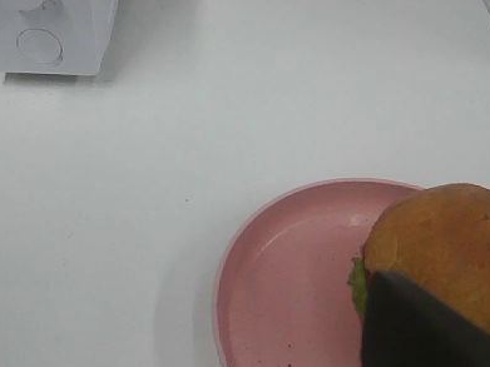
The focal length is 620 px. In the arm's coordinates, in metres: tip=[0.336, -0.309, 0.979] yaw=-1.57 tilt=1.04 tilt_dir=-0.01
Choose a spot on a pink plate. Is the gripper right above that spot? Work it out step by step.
Pink plate: pixel (288, 310)
Where the gripper would land: below the picture
Offset right in the picture ≈ 0.078 m
Offset up in the picture ≈ 0.109 m
Picture right, in the arm's axes = (cos(yaw), sin(yaw)) = (cos(-1.57), sin(-1.57)) = (0.001, -1.000)
Picture up, in the arm's axes = (-sin(yaw), cos(yaw)) = (1.000, 0.001)
Move = offset right × picture right + offset up × picture up = 0.078 × (0.001, -1.000) + 0.109 × (1.000, 0.001) = (0.109, -0.078) m
Goal = tip + move = (0.336, -0.309) + (0.109, -0.078) = (0.445, -0.387) m
Distance to move = √(0.109² + (-0.078)²) = 0.134 m
Lined up (within 0.02 m)? 0.134 ≥ 0.02, so no
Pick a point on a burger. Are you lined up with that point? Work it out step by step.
Burger: pixel (476, 264)
Where the gripper would land: below the picture
Offset right in the picture ≈ 0.145 m
Offset up in the picture ≈ 0.088 m
Picture right, in the arm's axes = (cos(yaw), sin(yaw)) = (cos(-1.57), sin(-1.57)) = (0.001, -1.000)
Picture up, in the arm's axes = (-sin(yaw), cos(yaw)) = (1.000, 0.001)
Move = offset right × picture right + offset up × picture up = 0.145 × (0.001, -1.000) + 0.088 × (1.000, 0.001) = (0.088, -0.145) m
Goal = tip + move = (0.336, -0.309) + (0.088, -0.145) = (0.424, -0.454) m
Distance to move = √(0.088² + (-0.145)²) = 0.170 m
Lined up (within 0.02 m)? 0.170 ≥ 0.02, so no
